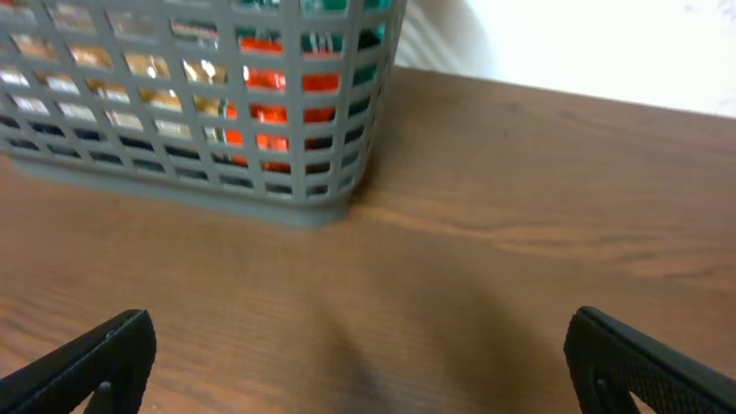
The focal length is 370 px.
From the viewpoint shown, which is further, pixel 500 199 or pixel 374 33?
pixel 500 199

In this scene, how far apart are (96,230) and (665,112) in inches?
28.41

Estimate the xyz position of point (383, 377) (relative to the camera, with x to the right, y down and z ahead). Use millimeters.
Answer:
(12, 110, 237)

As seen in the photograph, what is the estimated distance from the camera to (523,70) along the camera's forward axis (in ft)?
1.853

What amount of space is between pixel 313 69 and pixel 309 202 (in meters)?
0.117

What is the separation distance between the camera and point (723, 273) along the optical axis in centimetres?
32.1

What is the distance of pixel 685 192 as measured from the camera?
40.2cm

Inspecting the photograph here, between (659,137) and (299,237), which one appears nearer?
(299,237)

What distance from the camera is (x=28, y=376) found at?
0.205ft

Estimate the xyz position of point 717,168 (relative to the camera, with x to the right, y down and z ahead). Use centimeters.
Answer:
(42.0, -4.4, 44.0)

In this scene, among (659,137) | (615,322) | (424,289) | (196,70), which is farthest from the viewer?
(659,137)

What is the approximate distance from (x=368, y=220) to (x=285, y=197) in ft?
0.265

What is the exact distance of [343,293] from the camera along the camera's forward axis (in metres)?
0.281

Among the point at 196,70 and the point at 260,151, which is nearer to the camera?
the point at 196,70

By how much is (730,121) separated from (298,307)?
0.662 m

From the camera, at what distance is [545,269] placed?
0.311 metres

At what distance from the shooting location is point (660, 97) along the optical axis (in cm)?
54.7

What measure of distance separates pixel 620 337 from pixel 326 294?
222 mm

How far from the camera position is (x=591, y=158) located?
439 mm

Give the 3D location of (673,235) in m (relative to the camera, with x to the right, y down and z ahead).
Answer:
(0.294, 0.028, 0.352)

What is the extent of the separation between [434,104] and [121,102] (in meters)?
0.375

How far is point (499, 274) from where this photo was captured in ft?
0.999

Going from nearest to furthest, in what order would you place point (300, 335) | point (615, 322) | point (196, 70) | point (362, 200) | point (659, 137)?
point (615, 322)
point (196, 70)
point (300, 335)
point (362, 200)
point (659, 137)
